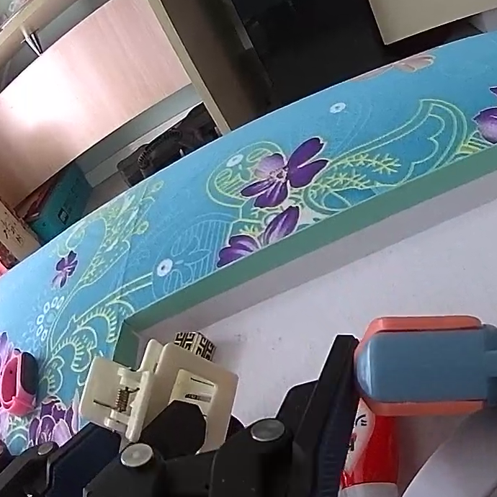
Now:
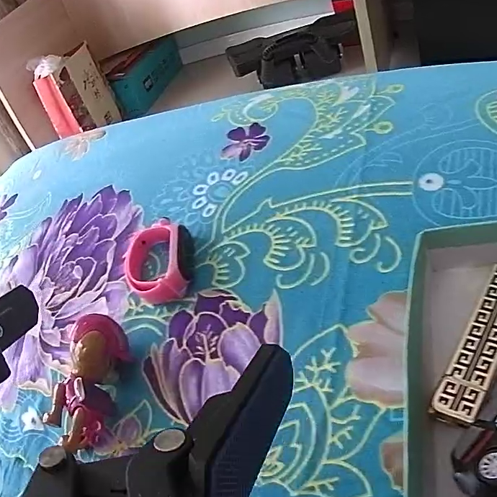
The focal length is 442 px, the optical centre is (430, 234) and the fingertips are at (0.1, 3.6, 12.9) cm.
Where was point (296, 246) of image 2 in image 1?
[87, 350]
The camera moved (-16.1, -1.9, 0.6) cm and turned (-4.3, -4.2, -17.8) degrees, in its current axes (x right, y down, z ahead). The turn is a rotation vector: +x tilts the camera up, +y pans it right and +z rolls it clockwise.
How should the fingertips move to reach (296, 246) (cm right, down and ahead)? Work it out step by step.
In image 1: (87, 350)
Lens distortion: too large to triangulate
Estimated depth ≈ 25.4 cm
Right of the camera ≈ -8.0 cm
Down from the camera ≈ 0.7 cm
From the fingertips = (right, down, depth) − fingertips = (-8.0, 0.7, 25.4) − (0.1, 3.6, 12.9) = (-8.1, -2.9, 12.5) cm
Between the fingers? no
